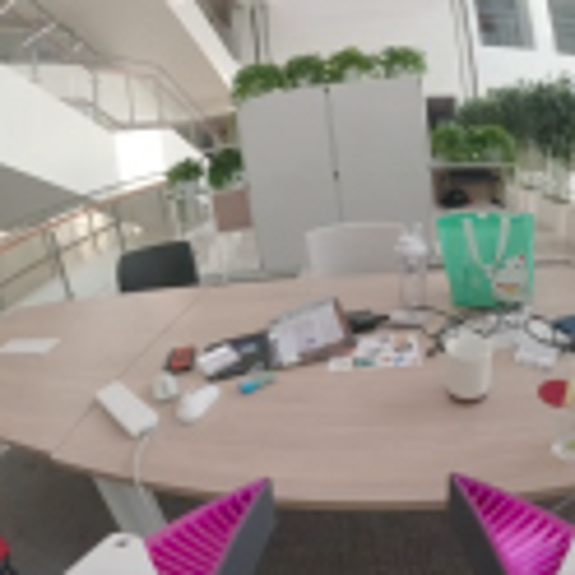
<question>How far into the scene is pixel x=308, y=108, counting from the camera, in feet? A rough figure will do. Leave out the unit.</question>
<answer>10</answer>
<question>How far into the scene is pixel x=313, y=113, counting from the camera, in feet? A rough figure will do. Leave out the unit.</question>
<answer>10</answer>
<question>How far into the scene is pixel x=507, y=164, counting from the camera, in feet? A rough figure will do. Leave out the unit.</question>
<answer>10</answer>
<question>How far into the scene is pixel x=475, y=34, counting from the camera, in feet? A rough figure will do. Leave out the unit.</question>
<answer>20</answer>
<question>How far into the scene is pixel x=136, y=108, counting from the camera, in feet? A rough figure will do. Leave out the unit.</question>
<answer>18</answer>
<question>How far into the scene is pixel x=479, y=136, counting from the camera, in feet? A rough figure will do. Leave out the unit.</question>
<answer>10</answer>
